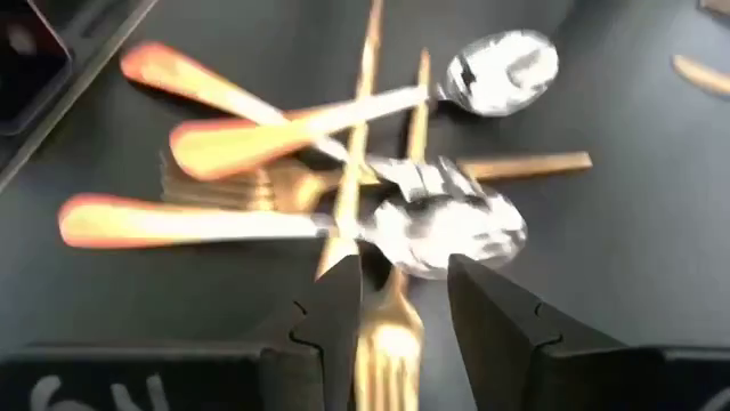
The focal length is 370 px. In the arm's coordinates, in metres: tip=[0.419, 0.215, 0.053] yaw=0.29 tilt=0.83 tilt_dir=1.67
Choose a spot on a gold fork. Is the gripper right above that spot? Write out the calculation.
Gold fork: at (382, 336)
Spot straight below the gripper: (370, 304)
Gap right in the image ≈ 0.005 m
Gap up in the image ≈ -0.012 m
Image right, in the arm's axes = (cos(yaw), sin(yaw)) = (cos(0.29), sin(0.29)) = (0.958, 0.286)
Image up, in the arm's axes = (-sin(yaw), cos(yaw)) = (-0.286, 0.958)
Move = gap right * image right + gap up * image up = 0.005 * (0.958, 0.286) + (-0.012) * (-0.286, 0.958) = (0.008, -0.010) m
New position = tip + move = (0.419, 0.215) + (0.008, -0.010) = (0.427, 0.205) m
Length of the move = sqrt(0.008^2 + (-0.010)^2) = 0.013 m
Lined up (within 0.02 m)? 0.013 < 0.02, so yes
